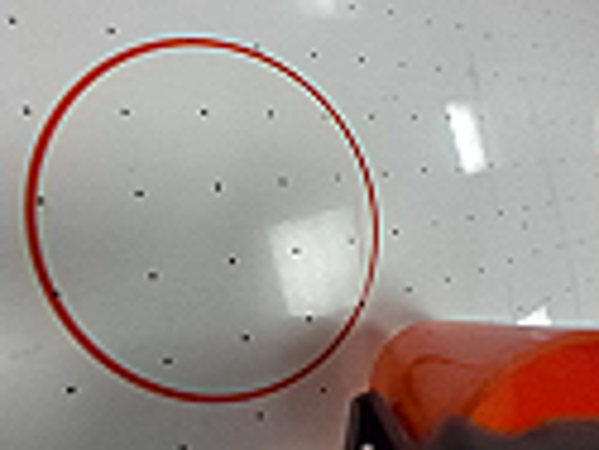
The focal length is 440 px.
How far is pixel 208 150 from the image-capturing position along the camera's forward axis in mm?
161

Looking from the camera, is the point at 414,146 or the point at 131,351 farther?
the point at 414,146

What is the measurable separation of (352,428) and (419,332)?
5.2 cm

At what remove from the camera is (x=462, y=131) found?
0.790ft

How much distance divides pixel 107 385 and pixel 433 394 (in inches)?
3.79

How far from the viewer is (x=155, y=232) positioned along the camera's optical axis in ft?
0.48

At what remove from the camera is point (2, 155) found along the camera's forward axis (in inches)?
5.08

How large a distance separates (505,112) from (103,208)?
0.24 meters

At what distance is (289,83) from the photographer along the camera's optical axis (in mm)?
183

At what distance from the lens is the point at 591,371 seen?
0.15m

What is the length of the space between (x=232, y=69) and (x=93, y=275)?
0.301ft

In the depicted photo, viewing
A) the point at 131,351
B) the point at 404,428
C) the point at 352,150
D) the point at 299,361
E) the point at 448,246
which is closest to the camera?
the point at 404,428

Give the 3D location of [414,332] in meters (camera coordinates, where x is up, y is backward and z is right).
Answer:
(-0.040, -0.159, 0.042)

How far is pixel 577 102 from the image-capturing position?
321 mm

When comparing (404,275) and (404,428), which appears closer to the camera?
(404,428)

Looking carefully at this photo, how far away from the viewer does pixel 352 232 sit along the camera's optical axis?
189 millimetres

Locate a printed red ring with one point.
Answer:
(203, 217)

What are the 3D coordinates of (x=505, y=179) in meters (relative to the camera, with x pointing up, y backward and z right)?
(0.027, -0.256, 0.123)
